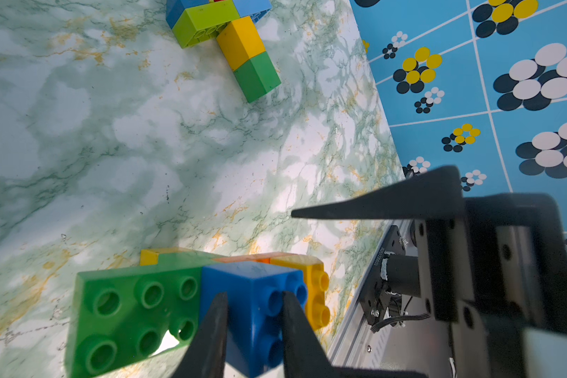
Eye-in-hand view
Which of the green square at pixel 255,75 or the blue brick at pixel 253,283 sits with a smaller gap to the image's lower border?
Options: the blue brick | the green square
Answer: the blue brick
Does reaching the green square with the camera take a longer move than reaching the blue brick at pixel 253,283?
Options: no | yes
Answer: yes
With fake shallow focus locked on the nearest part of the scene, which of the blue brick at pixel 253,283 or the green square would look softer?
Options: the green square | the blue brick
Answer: the green square
